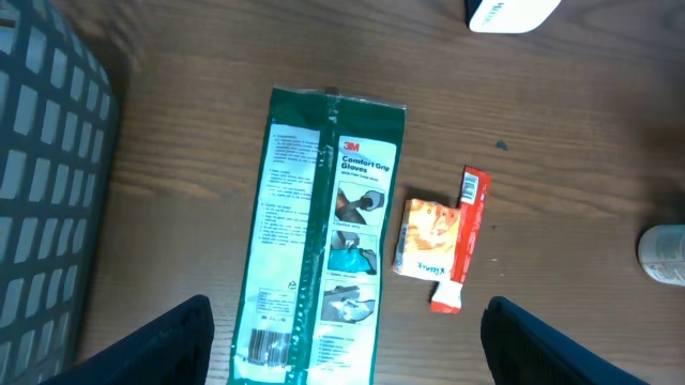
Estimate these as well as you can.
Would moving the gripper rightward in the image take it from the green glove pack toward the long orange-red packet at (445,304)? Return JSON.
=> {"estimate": "yes"}
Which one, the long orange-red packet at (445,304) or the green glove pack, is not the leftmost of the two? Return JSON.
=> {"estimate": "the long orange-red packet"}
